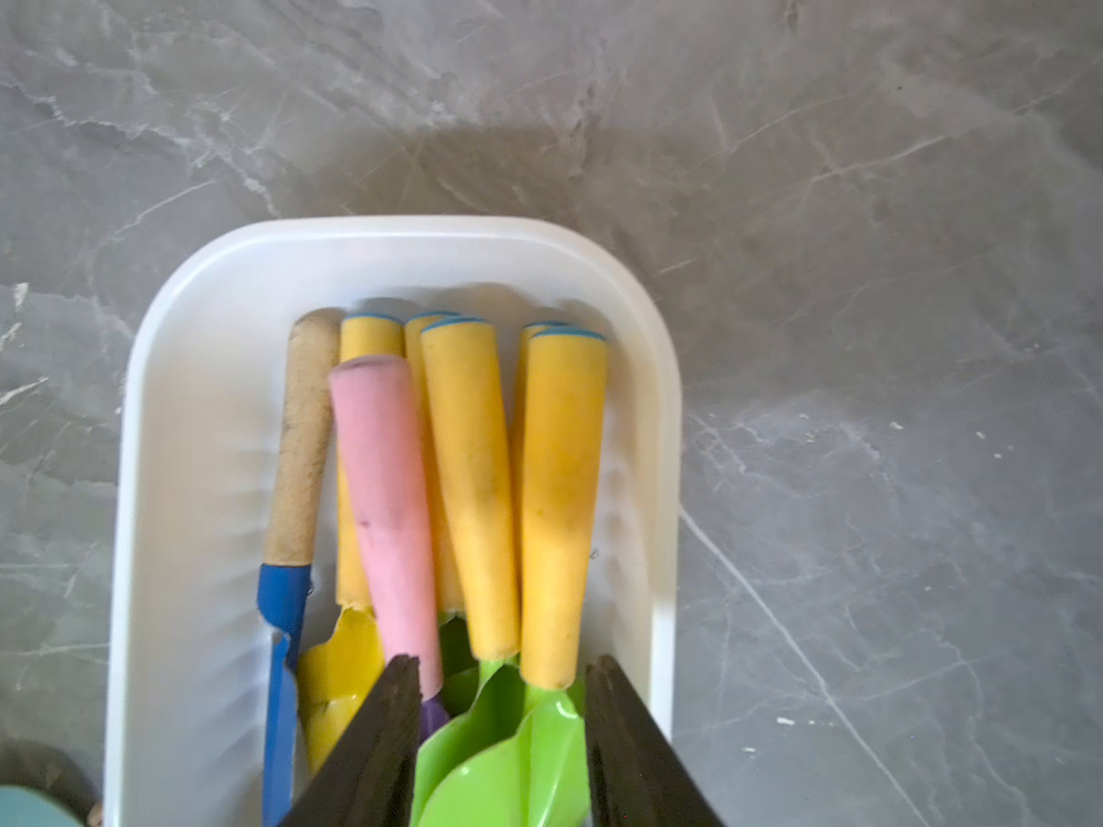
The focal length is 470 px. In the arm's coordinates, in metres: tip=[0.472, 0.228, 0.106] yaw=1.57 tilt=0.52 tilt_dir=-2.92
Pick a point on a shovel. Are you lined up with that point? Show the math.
Shovel: pixel (311, 342)
Spot straight below the gripper: (516, 597)
Gap right in the picture ≈ -0.082 m
Gap up in the picture ≈ 0.081 m
Picture right, in the arm's axes = (cos(yaw), sin(yaw)) = (cos(1.57), sin(1.57)) = (0.001, 1.000)
Picture up, in the arm's axes = (-sin(yaw), cos(yaw)) = (-1.000, 0.001)
Move = gap right × picture right + gap up × picture up = -0.082 × (0.001, 1.000) + 0.081 × (-1.000, 0.001) = (-0.081, -0.082) m
Goal = tip + move = (0.472, 0.228) + (-0.081, -0.082) = (0.391, 0.146) m
Length of the move = √((-0.081)² + (-0.082)²) = 0.115 m
Lined up (within 0.02 m)? 0.115 ≥ 0.02, so no
